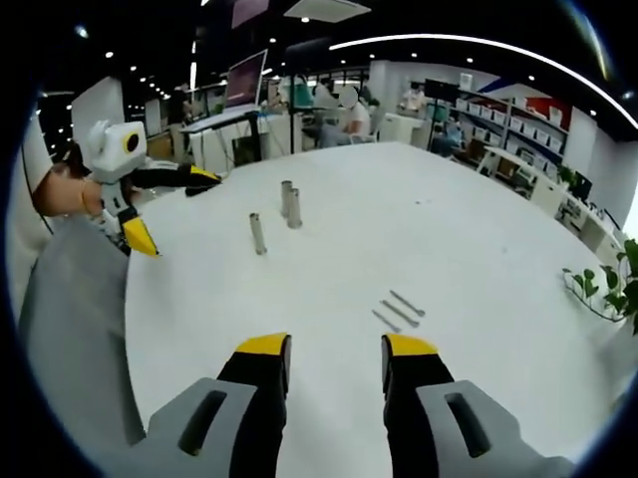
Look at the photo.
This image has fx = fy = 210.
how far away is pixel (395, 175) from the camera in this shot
It's roughly 57.4 centimetres from the lens.
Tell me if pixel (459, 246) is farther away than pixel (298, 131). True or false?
False.
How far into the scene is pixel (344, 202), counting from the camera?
Roughly 42.7 centimetres from the viewpoint.
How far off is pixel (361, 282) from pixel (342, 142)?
Straight line: 223.6 centimetres.
